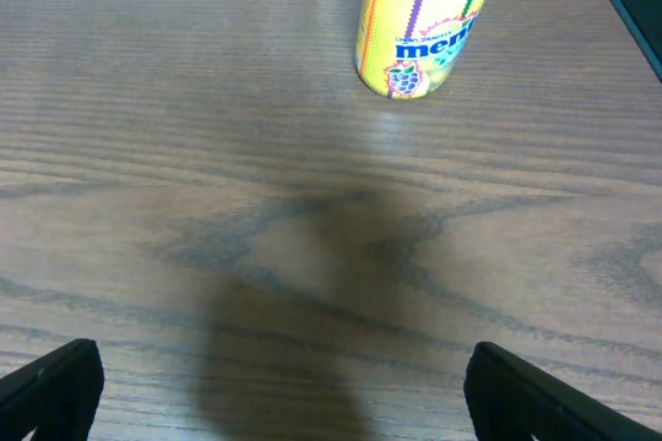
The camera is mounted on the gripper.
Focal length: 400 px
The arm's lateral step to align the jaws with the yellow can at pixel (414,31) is 64 millimetres to the right.
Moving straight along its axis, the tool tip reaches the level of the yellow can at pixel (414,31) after 136 millimetres.
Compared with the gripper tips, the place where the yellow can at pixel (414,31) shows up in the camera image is higher.
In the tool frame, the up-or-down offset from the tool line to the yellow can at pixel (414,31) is 70 millimetres up.
